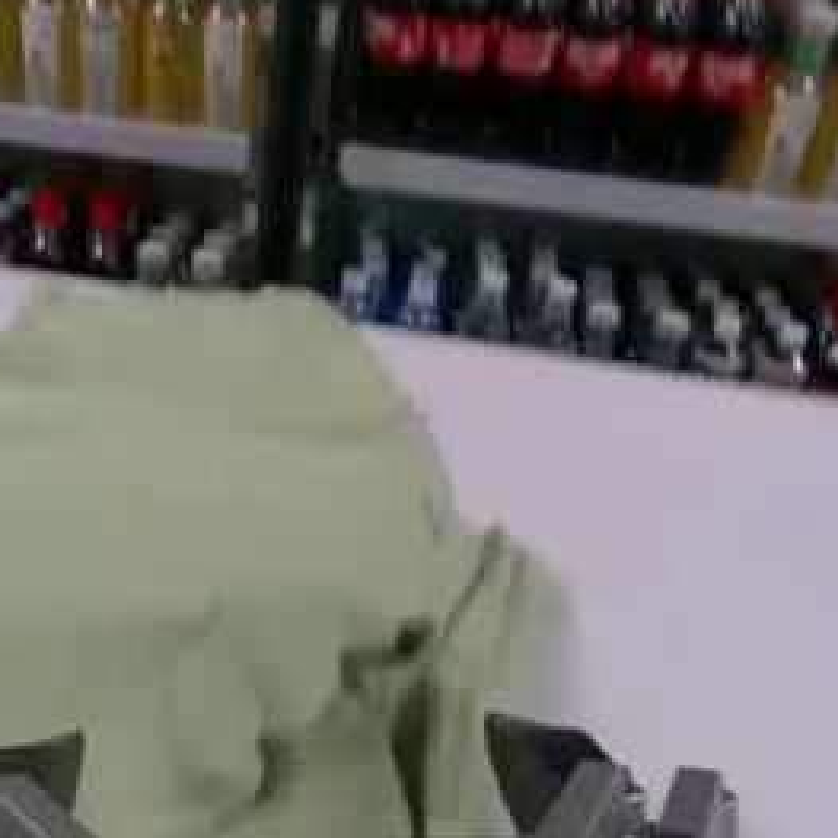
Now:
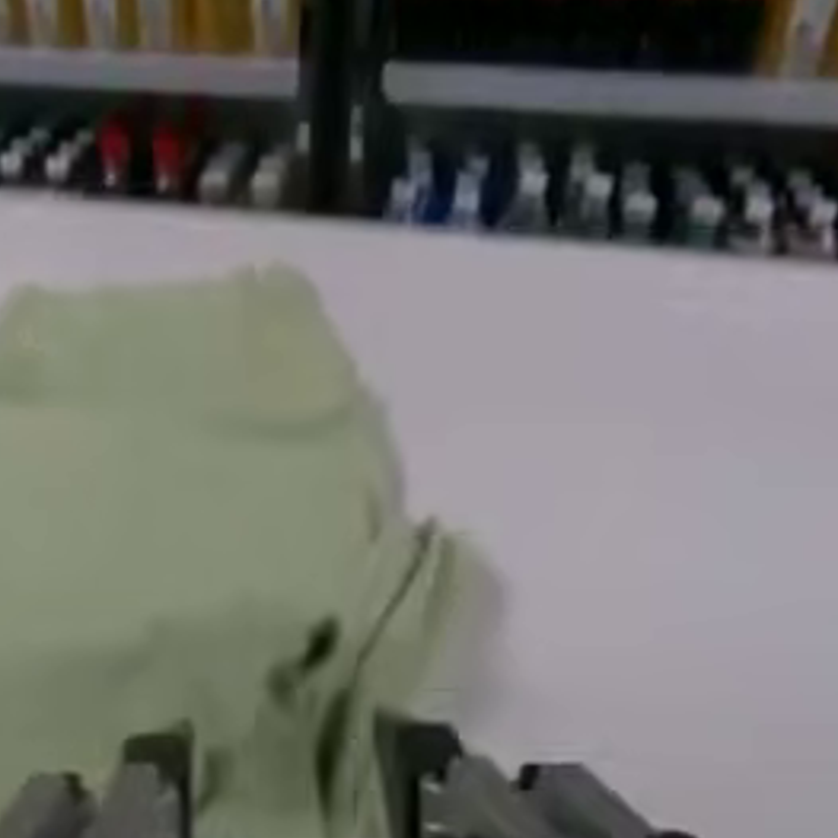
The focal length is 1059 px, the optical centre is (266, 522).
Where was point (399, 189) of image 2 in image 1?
[351, 279]
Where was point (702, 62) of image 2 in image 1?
[674, 168]
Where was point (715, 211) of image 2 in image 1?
[681, 325]
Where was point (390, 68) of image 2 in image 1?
[347, 149]
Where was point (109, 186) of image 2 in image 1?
[39, 251]
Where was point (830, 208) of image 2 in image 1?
[799, 330]
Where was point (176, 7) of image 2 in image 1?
[123, 68]
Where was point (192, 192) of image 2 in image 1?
[129, 264]
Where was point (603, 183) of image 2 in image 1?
[567, 287]
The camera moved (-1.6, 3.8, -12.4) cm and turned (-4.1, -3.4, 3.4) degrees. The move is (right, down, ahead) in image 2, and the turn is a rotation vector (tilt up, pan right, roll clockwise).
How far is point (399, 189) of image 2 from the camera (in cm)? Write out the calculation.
Match in image 1: (351, 279)
Lens distortion: small
With the camera's turn undone = (351, 279) rotated by (4.1, 3.4, -3.4) degrees = (400, 189)
Parallax in x = 400 - 399 = 1 px, too small to triangulate
Depth ~ 139.0 cm
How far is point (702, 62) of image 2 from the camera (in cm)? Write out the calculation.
Match in image 1: (674, 168)
Lens distortion: small
With the camera's turn undone = (674, 168) rotated by (4.1, 3.4, -3.4) degrees = (735, 44)
Parallax in x = 735 - 702 = 33 px
Pixels from centre = 735 - 266 = 469 px
Depth = (focal length * move right - pixels from centre * move ahead) / parallax = (1059 * (-1.6) - 469 * (-12.4)) / 33 = (-1694.4 - (-5815.6)) / 33 = 4121.2 / 33 = 124.9 cm
